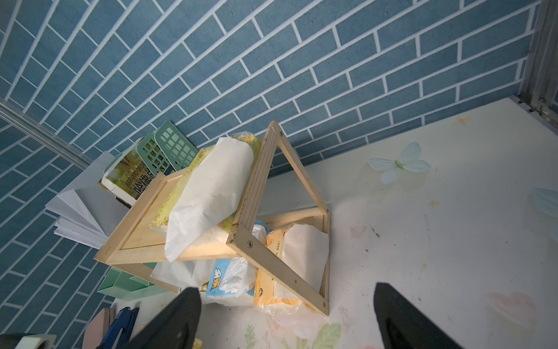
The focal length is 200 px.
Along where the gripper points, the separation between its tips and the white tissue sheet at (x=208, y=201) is 3.4 inches.
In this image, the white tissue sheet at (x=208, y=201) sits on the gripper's left.
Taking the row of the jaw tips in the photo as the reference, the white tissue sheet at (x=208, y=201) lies above it.
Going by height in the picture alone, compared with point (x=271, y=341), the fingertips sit higher.
